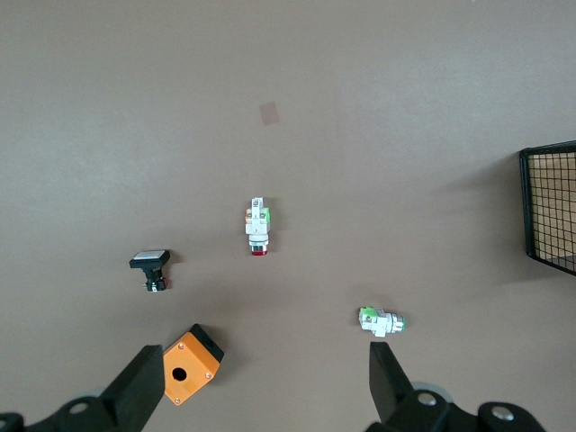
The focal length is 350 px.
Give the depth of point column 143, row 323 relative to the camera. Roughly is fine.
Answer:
Its depth is about 565 millimeters.
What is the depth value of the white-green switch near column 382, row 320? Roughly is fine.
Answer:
502 millimeters, roughly.
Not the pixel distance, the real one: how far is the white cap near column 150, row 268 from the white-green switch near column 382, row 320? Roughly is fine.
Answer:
349 millimeters or so.
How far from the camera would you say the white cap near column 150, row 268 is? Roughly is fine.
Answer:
Maybe 516 millimeters.
